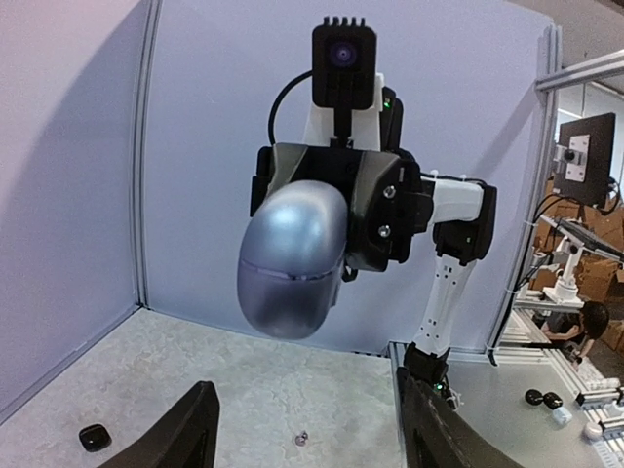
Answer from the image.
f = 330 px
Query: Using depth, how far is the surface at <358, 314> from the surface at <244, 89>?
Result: 63.7cm.
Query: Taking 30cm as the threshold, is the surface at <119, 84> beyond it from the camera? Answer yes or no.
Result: Yes.
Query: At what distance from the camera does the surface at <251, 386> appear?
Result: 63.6cm.
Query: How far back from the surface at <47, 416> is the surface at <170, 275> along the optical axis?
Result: 48.0cm.
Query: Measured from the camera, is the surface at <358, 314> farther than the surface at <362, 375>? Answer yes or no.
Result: Yes.
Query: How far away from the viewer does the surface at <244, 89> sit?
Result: 73.8cm.
